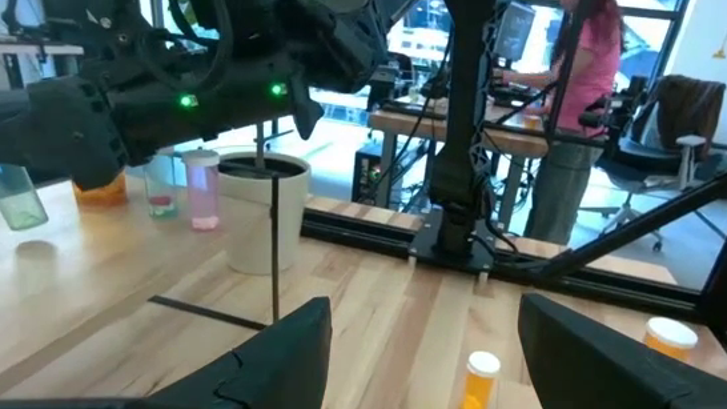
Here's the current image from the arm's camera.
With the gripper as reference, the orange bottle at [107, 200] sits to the left.
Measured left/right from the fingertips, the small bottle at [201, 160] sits 15.2 cm left.
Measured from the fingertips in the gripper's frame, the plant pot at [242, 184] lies 17.7 cm left, 5.5 cm down and 39.7 cm forward.
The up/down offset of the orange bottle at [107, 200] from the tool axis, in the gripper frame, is 3.9 cm down.
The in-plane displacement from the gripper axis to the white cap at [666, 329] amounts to 28.0 cm right and 18.3 cm down.
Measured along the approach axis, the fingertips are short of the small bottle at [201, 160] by 23.4 cm.
